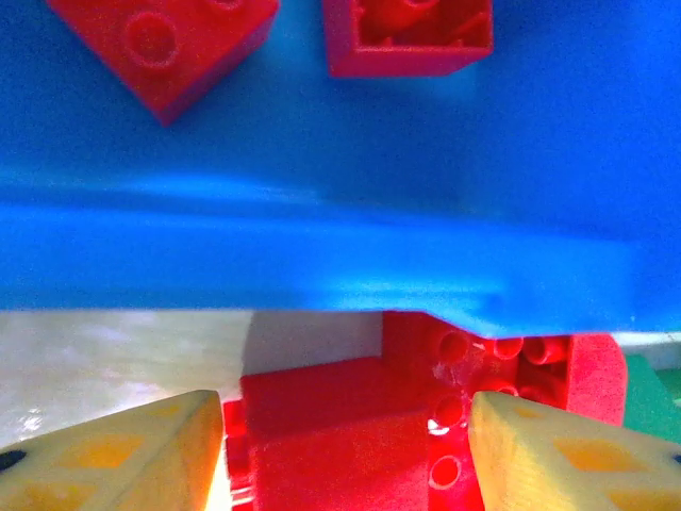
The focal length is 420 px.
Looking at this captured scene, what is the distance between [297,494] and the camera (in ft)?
0.272

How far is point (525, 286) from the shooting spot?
0.063 m

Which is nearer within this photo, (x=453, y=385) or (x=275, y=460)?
(x=275, y=460)

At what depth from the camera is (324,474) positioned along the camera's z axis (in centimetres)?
8.4

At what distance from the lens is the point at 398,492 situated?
0.090 meters

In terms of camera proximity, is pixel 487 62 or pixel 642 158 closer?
pixel 642 158

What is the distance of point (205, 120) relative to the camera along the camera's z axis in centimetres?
9.5

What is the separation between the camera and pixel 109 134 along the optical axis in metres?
0.090

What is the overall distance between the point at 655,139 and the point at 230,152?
3.28 inches

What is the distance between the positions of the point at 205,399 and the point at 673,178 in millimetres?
90

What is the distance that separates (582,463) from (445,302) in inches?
1.24

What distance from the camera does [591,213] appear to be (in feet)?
0.258

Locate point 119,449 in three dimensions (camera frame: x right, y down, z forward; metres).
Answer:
(-0.035, 0.031, 0.065)

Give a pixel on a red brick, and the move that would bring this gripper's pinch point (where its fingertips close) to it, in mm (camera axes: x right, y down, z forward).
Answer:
(331, 426), offset (-3, 5, -10)

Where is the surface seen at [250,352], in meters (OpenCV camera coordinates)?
(-0.023, 0.025, 0.109)

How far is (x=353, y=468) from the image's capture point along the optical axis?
3.38 inches

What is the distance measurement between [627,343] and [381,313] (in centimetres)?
9.9

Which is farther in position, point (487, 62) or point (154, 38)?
point (487, 62)
